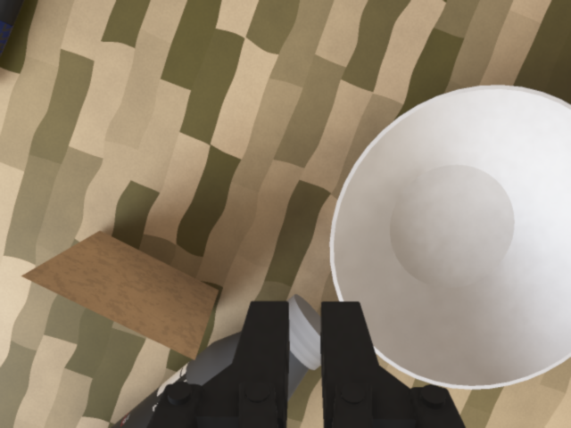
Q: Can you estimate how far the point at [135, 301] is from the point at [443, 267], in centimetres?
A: 13.8
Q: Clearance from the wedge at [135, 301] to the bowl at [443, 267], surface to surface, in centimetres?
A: 5.2
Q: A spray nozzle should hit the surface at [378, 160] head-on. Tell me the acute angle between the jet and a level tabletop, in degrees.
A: 39
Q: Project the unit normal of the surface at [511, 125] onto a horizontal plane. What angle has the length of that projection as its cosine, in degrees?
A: 41
